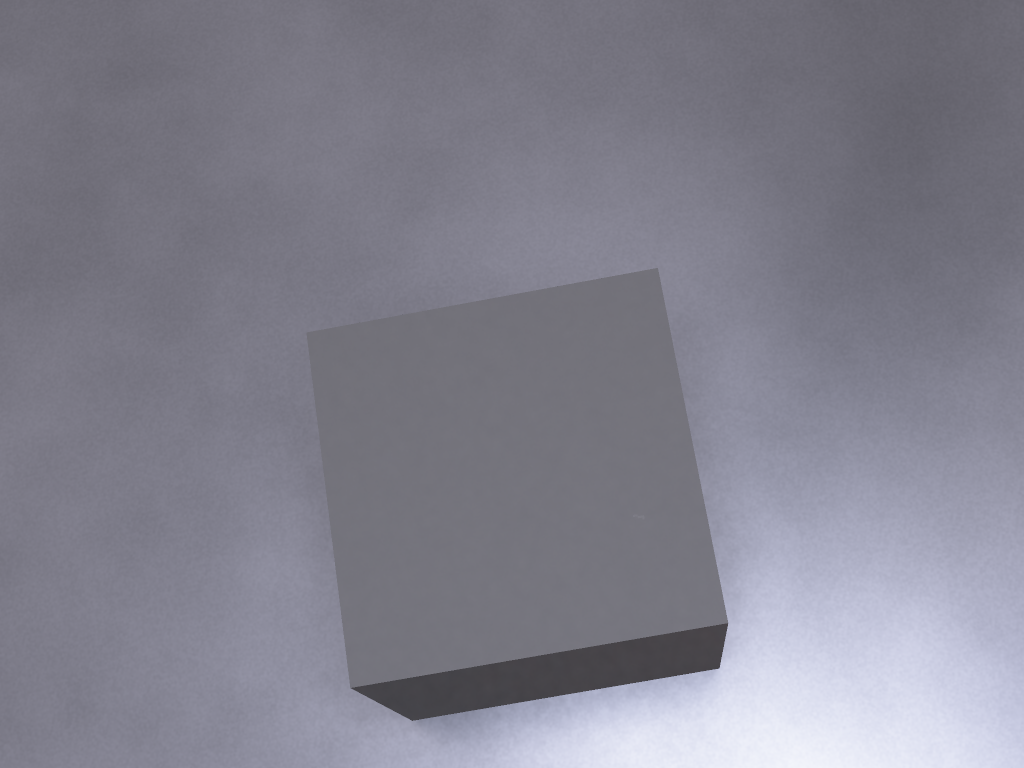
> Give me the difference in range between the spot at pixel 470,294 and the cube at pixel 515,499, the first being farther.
approx. 7.7 cm
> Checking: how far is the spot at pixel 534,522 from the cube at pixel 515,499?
approx. 0.5 cm
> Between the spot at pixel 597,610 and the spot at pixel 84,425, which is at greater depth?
the spot at pixel 84,425
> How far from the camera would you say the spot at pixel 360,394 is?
approx. 26.6 cm
